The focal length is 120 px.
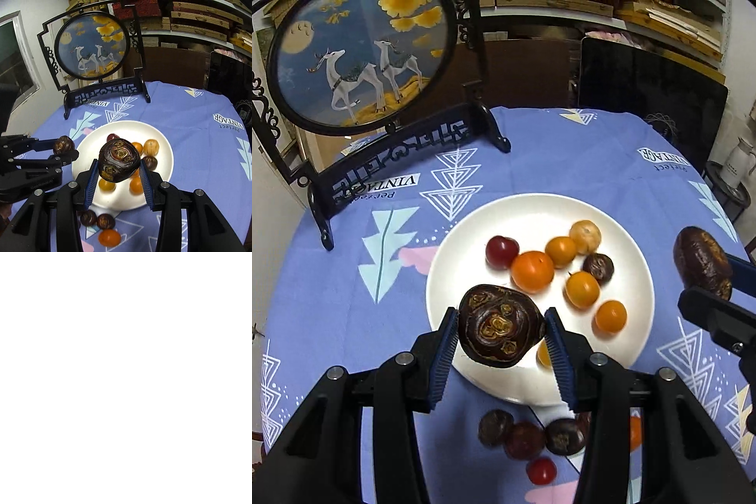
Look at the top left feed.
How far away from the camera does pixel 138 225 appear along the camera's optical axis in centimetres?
18.4

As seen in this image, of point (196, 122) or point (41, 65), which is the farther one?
point (41, 65)

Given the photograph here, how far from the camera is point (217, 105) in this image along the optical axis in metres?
0.41

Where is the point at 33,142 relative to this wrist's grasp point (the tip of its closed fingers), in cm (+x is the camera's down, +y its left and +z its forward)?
(-1.9, 13.9, 1.7)

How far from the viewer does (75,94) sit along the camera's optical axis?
509mm

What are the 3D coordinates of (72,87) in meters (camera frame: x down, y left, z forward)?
(-0.539, 0.721, 1.461)

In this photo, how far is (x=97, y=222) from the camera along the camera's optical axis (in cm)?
18.1

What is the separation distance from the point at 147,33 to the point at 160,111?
3.062ft

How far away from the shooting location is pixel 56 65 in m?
0.40

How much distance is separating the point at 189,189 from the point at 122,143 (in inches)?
8.89

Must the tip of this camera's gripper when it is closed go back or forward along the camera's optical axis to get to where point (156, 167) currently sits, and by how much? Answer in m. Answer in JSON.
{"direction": "forward", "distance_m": 0.138}

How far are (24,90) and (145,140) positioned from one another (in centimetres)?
141.2

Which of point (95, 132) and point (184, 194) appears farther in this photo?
point (95, 132)

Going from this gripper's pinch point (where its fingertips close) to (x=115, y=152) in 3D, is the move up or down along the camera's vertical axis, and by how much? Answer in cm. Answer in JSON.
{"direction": "up", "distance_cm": 1.8}

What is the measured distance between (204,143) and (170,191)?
0.31m

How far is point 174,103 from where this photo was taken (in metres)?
0.47

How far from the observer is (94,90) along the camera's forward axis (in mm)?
508

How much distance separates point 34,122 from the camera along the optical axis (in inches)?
41.74

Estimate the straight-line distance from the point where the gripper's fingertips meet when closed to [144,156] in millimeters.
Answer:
186

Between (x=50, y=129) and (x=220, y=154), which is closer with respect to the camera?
(x=220, y=154)

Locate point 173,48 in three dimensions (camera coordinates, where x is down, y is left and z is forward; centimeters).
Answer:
(-70.3, -43.9, 85.5)

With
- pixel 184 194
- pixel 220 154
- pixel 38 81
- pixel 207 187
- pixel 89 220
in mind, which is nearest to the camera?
pixel 184 194

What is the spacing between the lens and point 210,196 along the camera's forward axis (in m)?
0.19

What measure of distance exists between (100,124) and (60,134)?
0.558 feet

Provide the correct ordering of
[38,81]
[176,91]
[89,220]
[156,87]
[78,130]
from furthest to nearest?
[38,81]
[156,87]
[176,91]
[78,130]
[89,220]

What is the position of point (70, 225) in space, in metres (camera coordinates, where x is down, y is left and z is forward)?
(0.049, 0.027, 0.039)

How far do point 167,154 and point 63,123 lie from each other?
1.424 feet
